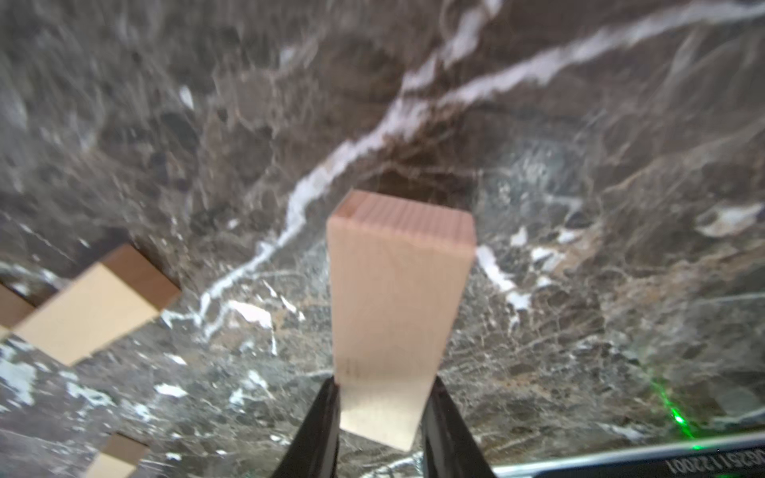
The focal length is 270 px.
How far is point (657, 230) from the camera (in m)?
0.092
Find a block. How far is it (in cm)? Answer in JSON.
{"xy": [402, 246], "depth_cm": 5.3}
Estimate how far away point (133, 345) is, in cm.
15.7
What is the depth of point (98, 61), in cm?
8.2
